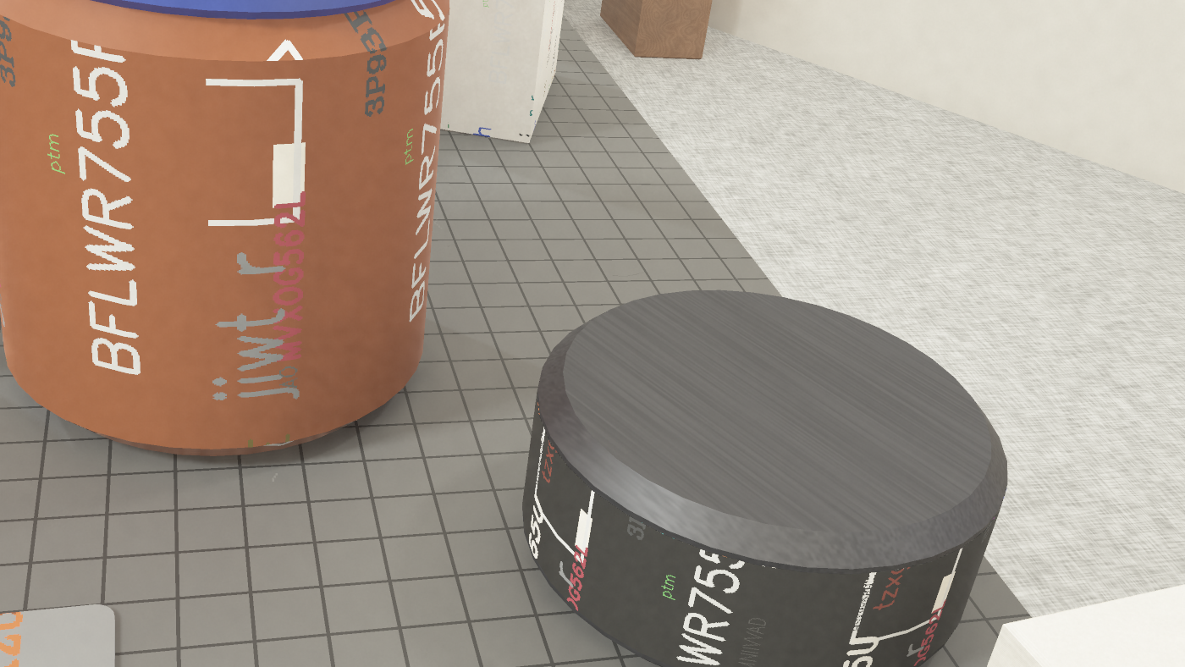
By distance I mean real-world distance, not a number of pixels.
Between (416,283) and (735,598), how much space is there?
0.10m

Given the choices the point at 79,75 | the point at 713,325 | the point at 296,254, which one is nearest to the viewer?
the point at 79,75

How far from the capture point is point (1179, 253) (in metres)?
2.55

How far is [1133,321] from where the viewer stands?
2.27 m

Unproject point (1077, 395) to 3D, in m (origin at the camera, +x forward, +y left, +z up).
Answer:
(2.025, -0.739, -0.095)

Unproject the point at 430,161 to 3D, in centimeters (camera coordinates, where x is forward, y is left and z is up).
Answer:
(25.8, 3.1, 3.3)

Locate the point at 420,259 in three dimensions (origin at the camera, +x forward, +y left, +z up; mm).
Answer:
(267, 35, 15)

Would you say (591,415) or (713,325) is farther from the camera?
(713,325)

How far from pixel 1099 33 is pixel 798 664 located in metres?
2.91

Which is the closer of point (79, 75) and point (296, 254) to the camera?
point (79, 75)

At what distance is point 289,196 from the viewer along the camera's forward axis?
230 millimetres

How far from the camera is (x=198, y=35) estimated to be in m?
0.21

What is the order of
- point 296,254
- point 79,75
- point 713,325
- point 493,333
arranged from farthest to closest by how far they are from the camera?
point 493,333, point 713,325, point 296,254, point 79,75

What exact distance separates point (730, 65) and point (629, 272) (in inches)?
114.88

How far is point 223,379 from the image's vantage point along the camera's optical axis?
0.799 ft

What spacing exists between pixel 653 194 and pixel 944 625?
0.642 feet

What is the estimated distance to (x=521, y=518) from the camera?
255mm

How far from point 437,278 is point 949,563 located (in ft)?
0.53

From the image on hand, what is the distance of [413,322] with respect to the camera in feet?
0.90

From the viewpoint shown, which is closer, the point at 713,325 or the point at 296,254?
the point at 296,254

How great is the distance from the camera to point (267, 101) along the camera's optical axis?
0.22 meters

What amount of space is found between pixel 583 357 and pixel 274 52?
7.5 centimetres

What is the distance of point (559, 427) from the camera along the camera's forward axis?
22.5 cm
